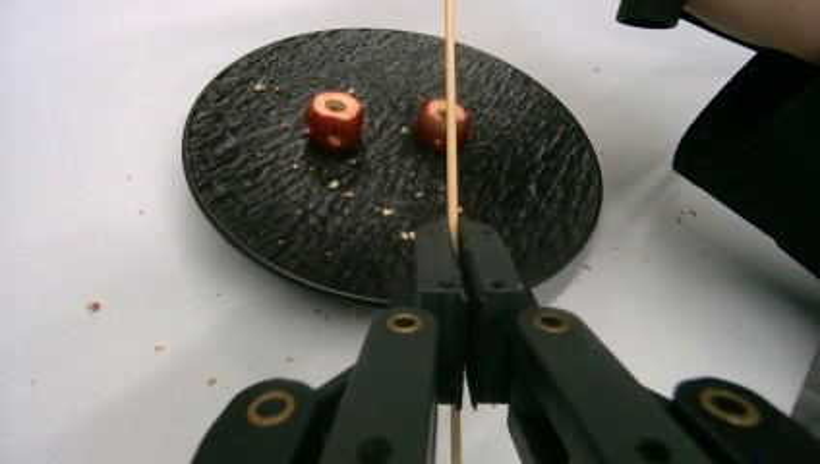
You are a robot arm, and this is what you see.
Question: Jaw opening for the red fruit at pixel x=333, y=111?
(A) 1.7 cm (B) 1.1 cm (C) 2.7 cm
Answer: (C)

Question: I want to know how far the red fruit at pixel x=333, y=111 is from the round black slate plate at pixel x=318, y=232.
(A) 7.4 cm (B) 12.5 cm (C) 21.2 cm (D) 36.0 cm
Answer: (A)

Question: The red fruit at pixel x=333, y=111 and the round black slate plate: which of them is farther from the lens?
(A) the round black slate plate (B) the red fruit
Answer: (B)

